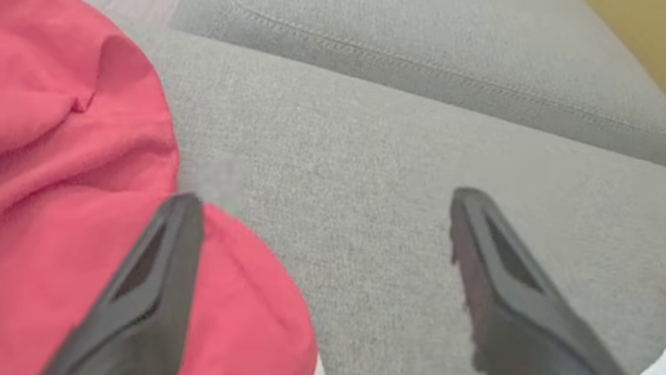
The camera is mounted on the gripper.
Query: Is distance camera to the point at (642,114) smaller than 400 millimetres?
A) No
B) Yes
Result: A)
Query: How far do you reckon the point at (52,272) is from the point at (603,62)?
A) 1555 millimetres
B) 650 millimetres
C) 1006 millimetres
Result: B)
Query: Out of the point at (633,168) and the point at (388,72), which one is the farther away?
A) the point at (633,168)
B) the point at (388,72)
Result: B)
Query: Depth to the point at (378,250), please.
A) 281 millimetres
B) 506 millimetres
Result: A)
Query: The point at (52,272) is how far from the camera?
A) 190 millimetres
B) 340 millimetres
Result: A)
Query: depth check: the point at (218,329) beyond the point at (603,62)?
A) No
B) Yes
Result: A)
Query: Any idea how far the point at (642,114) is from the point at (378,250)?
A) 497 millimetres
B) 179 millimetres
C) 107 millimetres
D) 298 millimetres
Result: A)
